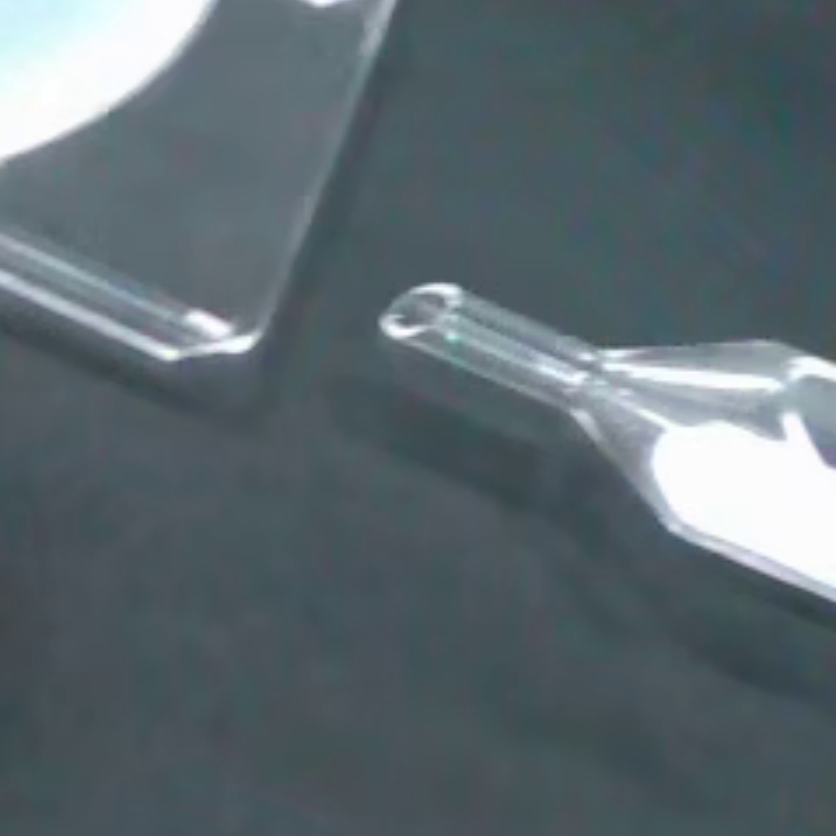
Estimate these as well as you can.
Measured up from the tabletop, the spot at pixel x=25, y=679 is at 0.0 centimetres.
